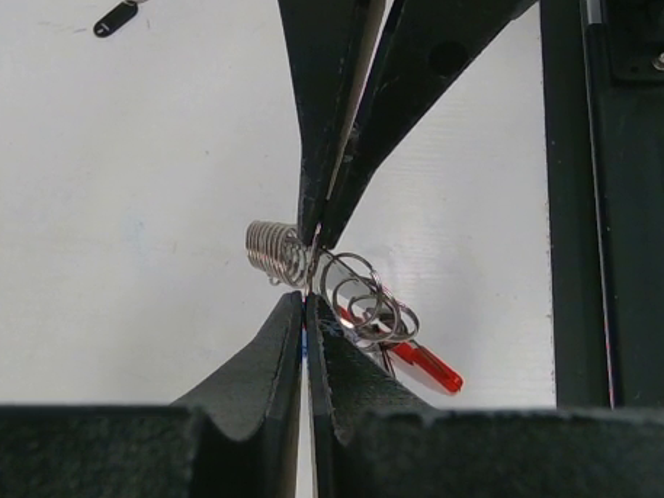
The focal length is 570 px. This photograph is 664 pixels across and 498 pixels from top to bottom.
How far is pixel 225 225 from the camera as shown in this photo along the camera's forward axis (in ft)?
1.391

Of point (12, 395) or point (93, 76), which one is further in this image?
point (93, 76)

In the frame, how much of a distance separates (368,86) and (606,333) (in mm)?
305

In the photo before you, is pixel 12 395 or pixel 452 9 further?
pixel 12 395

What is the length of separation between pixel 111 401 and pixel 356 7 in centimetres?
34.6

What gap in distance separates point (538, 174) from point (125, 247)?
0.309 m

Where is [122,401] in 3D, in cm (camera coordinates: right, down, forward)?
(-14.1, 10.3, 38.0)

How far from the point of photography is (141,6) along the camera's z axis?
20.64 inches

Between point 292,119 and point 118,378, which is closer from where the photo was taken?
point 118,378

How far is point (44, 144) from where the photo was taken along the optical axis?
47.3cm

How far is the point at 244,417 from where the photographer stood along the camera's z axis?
0.073 m

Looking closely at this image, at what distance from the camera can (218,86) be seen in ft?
1.563

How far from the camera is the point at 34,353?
0.399 metres

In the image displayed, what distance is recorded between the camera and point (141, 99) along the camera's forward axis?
0.481 m

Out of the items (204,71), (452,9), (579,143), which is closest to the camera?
(452,9)

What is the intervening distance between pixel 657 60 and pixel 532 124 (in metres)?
0.104

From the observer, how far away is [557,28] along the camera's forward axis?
0.468 metres

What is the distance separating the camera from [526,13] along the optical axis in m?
0.473

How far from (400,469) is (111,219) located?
44.2cm

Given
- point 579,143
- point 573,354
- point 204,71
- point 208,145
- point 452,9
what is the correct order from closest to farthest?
point 452,9 → point 573,354 → point 579,143 → point 208,145 → point 204,71

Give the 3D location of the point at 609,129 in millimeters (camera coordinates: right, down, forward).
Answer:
(202, -87, 420)

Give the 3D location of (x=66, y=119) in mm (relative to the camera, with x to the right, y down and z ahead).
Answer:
(-230, -112, 481)

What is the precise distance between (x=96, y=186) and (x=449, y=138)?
281mm
